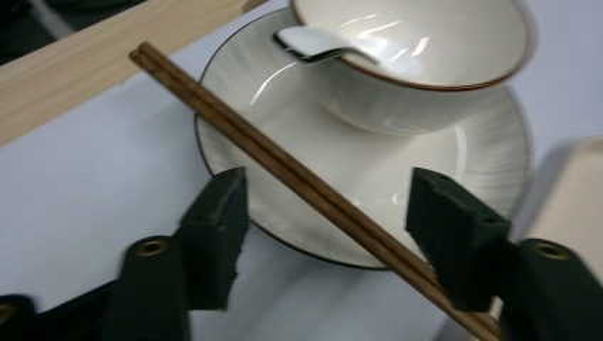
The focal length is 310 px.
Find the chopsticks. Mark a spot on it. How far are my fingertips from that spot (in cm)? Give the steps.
Where the fingertips would meet: at (327, 191), depth ≈ 11.4 cm
Chopsticks: at (285, 165), depth ≈ 14.3 cm
Ahead = object depth - fingertip depth = 14.3 - 11.4 = 2.9 cm
Right of the fingertips ≈ -1.7 cm
Down from the fingertips ≈ -1.0 cm
Straight-line distance = √(ahead² + right² + down²) = √(2.9² + (-1.7)² + (-1.0)²) = 3.5 cm
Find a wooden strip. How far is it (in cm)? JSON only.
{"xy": [86, 64], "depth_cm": 23.0}
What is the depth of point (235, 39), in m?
0.19
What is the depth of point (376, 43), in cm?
18.9
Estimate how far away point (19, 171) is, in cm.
17.1
